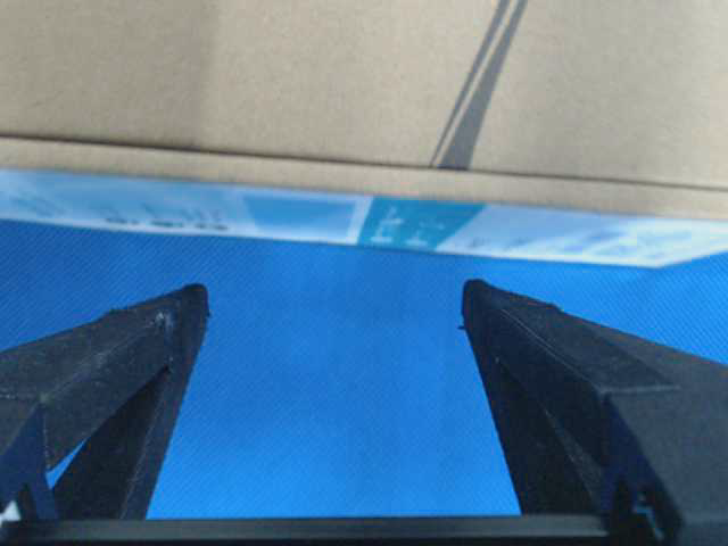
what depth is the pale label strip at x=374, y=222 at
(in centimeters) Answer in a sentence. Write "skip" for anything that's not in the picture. The pale label strip at x=374, y=222 appears at a camera distance of 18.9cm.
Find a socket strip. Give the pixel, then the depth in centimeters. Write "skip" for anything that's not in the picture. skip
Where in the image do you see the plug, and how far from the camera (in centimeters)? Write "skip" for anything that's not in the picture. skip
